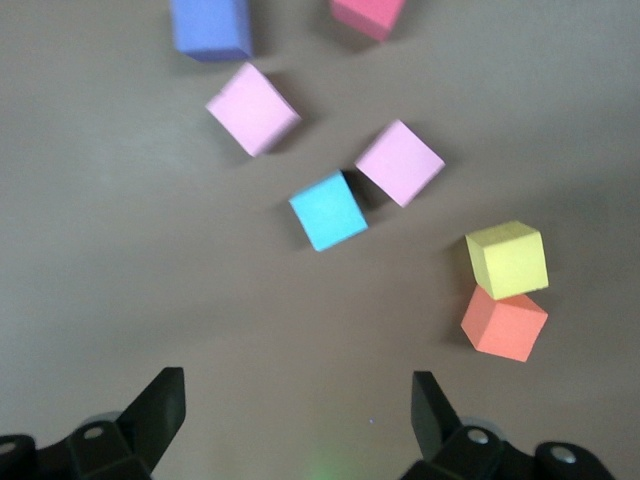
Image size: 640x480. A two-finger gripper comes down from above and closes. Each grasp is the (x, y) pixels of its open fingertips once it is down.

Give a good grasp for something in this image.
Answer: [[465, 272], [544, 250]]

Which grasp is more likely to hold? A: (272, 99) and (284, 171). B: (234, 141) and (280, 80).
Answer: B

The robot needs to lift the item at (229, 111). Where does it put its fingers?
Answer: [[231, 140], [286, 84]]

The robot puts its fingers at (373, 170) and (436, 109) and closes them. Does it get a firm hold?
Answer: No

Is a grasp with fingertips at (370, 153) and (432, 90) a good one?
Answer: No

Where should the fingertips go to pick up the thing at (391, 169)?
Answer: [[366, 135], [425, 189]]

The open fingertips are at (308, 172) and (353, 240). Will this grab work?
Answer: Yes

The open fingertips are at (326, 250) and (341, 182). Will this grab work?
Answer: No

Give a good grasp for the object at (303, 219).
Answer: [[297, 224], [362, 191]]

